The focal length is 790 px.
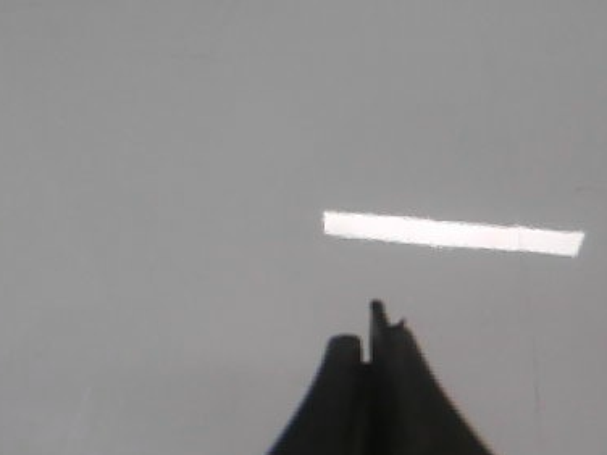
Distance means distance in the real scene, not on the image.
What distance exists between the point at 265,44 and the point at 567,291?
184mm

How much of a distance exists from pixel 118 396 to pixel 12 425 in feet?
0.162

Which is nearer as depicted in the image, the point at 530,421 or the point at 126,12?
the point at 530,421

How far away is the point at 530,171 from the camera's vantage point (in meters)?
0.364

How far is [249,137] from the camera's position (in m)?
0.379

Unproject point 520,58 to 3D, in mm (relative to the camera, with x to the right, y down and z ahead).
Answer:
(103, -80, 369)

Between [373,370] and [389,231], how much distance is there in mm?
268

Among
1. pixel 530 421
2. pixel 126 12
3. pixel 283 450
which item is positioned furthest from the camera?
pixel 126 12

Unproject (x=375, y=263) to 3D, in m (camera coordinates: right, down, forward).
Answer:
(0.033, 0.017, 0.367)

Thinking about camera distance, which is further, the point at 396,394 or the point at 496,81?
the point at 496,81

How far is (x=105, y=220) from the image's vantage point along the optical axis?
383mm

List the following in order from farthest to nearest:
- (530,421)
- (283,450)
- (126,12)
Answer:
(126,12), (530,421), (283,450)

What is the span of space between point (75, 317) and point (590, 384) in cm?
23.6

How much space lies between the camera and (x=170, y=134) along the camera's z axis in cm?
38.4

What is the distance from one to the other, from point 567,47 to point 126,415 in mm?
266

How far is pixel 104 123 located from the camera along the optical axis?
15.27 inches

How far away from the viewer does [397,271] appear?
1.201 feet

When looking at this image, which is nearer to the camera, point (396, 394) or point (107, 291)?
point (396, 394)

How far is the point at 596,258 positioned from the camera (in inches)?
14.05

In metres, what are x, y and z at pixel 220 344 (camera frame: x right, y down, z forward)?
(-0.038, 0.053, 0.372)

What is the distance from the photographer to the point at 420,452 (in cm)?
8.2

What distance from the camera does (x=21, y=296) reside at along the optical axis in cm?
38.3
